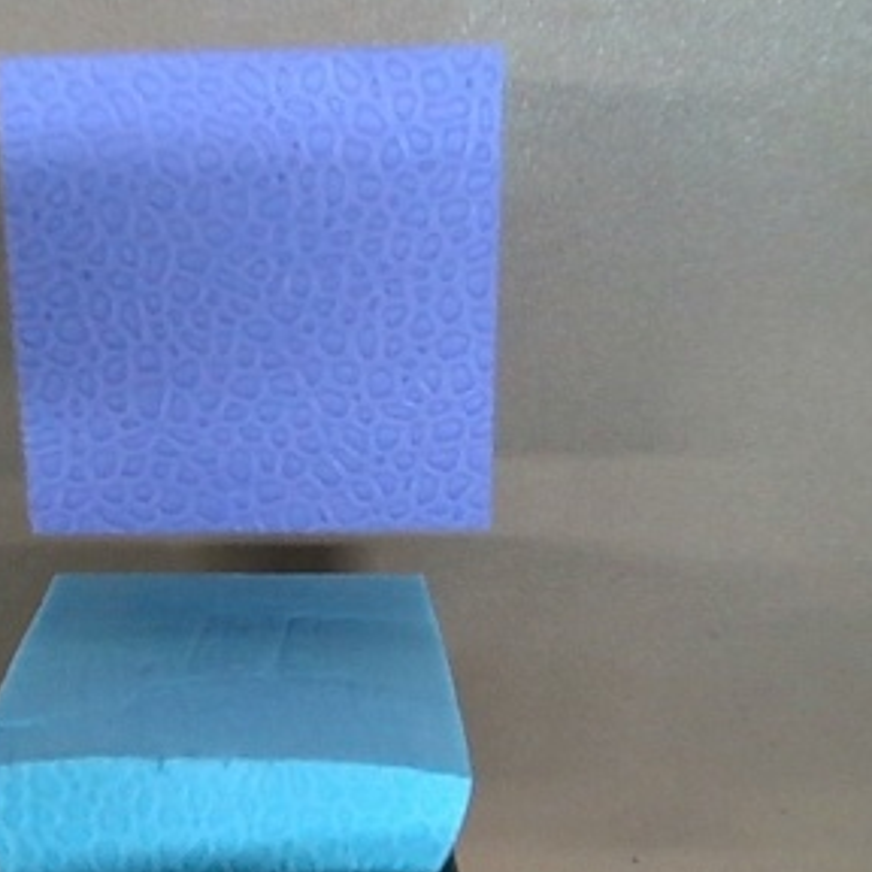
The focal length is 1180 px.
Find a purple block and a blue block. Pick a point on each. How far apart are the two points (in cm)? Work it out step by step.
Purple block: pixel (252, 234), depth ≈ 13.8 cm
Blue block: pixel (225, 770), depth ≈ 12.9 cm
Offset across the image ≈ 6.1 cm
Depth offset = 13.8 - 12.9 = 0.9 cm
Straight-line distance = √(offset across the image² + depth offset²) = √(6.1² + 0.9²) = 6.2 cm
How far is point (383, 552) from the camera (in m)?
0.216
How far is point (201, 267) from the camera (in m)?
0.140
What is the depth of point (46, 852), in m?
0.133
